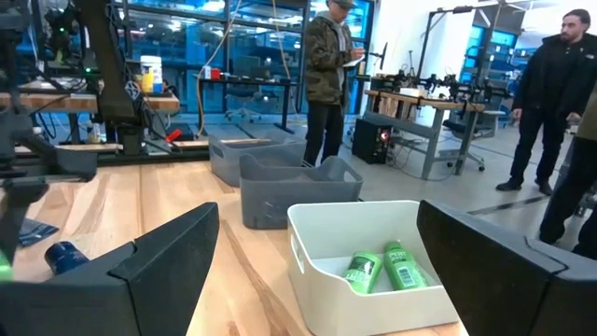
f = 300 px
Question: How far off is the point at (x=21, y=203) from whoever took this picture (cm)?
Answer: 27.1 cm or so.

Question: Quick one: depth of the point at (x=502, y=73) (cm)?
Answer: Depth: 435.0 cm.

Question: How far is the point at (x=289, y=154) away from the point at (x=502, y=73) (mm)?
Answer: Close to 4930 mm.

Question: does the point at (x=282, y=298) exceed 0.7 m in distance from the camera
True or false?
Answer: False

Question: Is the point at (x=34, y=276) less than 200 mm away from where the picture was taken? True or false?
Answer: False

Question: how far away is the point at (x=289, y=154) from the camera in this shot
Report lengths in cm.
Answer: Around 66.5 cm.

